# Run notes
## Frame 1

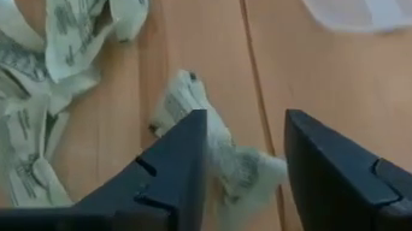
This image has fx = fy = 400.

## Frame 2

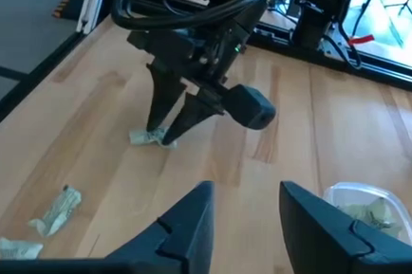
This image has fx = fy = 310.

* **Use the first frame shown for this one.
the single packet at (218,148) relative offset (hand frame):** 1.0 centimetres to the left, 1.7 centimetres down, 1.8 centimetres forward.
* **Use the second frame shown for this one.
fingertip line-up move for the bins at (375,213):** 13.4 centimetres to the right, 10.8 centimetres down.
